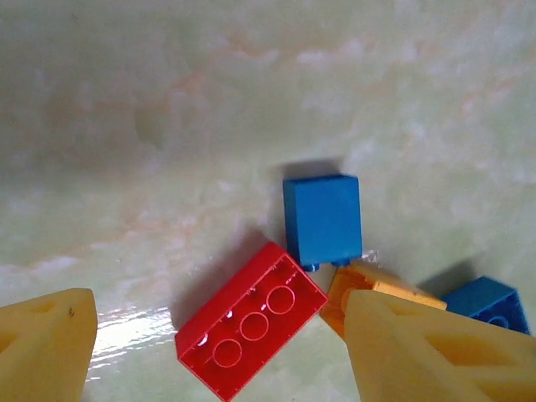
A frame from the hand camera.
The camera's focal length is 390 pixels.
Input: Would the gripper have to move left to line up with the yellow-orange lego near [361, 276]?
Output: no
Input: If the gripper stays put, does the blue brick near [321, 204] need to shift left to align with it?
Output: yes
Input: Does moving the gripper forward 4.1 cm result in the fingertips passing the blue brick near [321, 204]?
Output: no
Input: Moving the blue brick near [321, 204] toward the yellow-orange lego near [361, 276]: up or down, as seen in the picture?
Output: down
